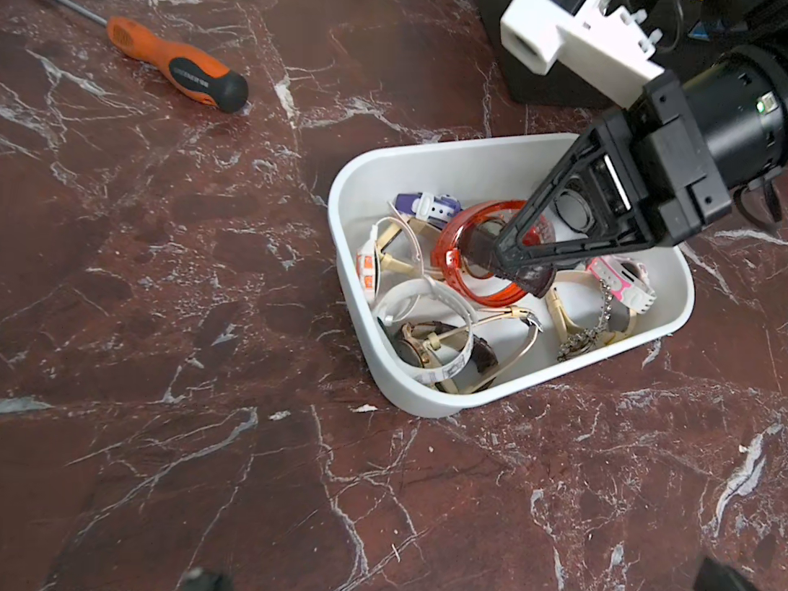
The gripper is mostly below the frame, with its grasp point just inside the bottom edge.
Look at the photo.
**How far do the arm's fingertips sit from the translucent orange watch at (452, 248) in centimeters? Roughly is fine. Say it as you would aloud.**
Twenty-three centimetres.

